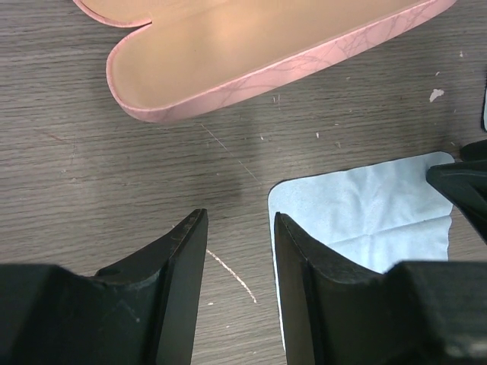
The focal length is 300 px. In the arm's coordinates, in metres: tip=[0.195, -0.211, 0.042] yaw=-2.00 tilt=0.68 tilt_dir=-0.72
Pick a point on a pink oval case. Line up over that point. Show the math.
Pink oval case: at (202, 56)
Spot straight below the gripper: (228, 199)
Offset right in the image ~ -0.017 m
Offset up in the image ~ 0.076 m
Image right, in the arm's axes = (cos(yaw), sin(yaw)) = (cos(-2.00), sin(-2.00)) = (-0.416, -0.909)
Image up, in the arm's axes = (-sin(yaw), cos(yaw)) = (0.909, -0.416)
Move = offset right * image right + offset up * image up = -0.017 * (-0.416, -0.909) + 0.076 * (0.909, -0.416) = (0.076, -0.016) m
Goal = tip + move = (0.195, -0.211) + (0.076, -0.016) = (0.271, -0.227) m
Length of the move = sqrt(0.076**2 + (-0.016)**2) = 0.078 m
Lined up before the move (within 0.02 m)? 0.078 >= 0.02, so no
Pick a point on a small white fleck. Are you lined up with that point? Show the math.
Small white fleck: at (437, 93)
Spot straight below the gripper: (228, 199)
Offset right in the image ~ 0.133 m
Offset up in the image ~ 0.064 m
Image right, in the arm's axes = (cos(yaw), sin(yaw)) = (cos(-2.00), sin(-2.00)) = (-0.416, -0.909)
Image up, in the arm's axes = (-sin(yaw), cos(yaw)) = (0.909, -0.416)
Move = offset right * image right + offset up * image up = 0.133 * (-0.416, -0.909) + 0.064 * (0.909, -0.416) = (0.003, -0.148) m
Goal = tip + move = (0.195, -0.211) + (0.003, -0.148) = (0.198, -0.359) m
Length of the move = sqrt(0.003**2 + (-0.148)**2) = 0.148 m
Lined up (within 0.02 m)? 0.148 >= 0.02, so no
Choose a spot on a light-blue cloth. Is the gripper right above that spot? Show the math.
Light-blue cloth: at (379, 214)
Spot straight below the gripper: (228, 199)
Offset right in the image ~ 0.104 m
Offset up in the image ~ -0.016 m
Image right, in the arm's axes = (cos(yaw), sin(yaw)) = (cos(-2.00), sin(-2.00)) = (-0.416, -0.909)
Image up, in the arm's axes = (-sin(yaw), cos(yaw)) = (0.909, -0.416)
Move = offset right * image right + offset up * image up = 0.104 * (-0.416, -0.909) + (-0.016) * (0.909, -0.416) = (-0.058, -0.088) m
Goal = tip + move = (0.195, -0.211) + (-0.058, -0.088) = (0.137, -0.299) m
Length of the move = sqrt((-0.058)**2 + (-0.088)**2) = 0.105 m
Lined up (within 0.02 m)? 0.105 >= 0.02, so no
